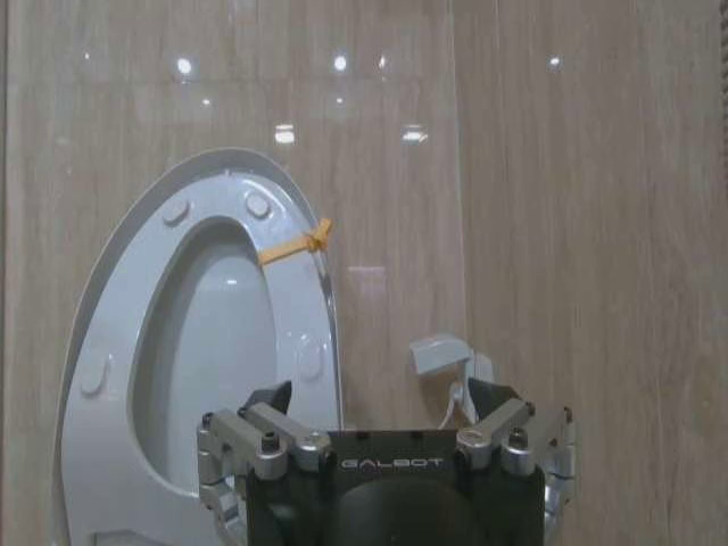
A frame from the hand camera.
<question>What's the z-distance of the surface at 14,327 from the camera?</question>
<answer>32.1in</answer>
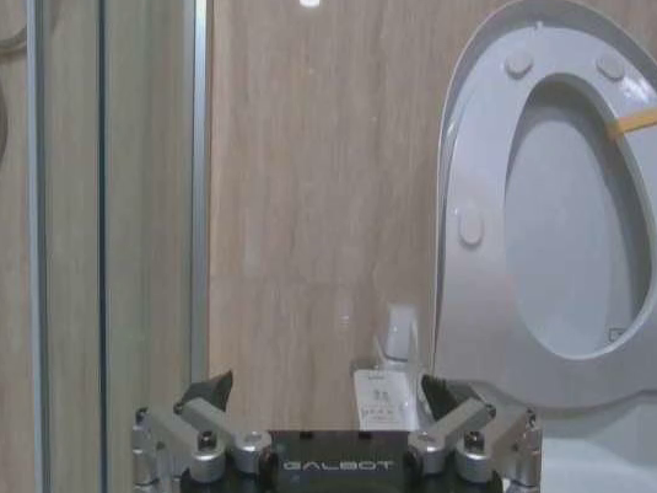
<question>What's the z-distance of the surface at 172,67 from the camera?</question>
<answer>29.1in</answer>
